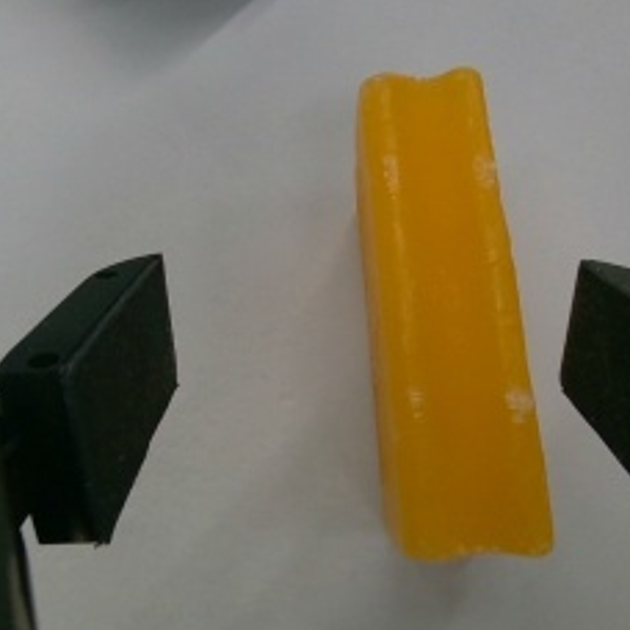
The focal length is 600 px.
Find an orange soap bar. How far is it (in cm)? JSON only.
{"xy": [465, 484], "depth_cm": 11.4}
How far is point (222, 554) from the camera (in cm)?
17.4
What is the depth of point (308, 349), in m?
0.19
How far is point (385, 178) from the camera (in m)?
0.13
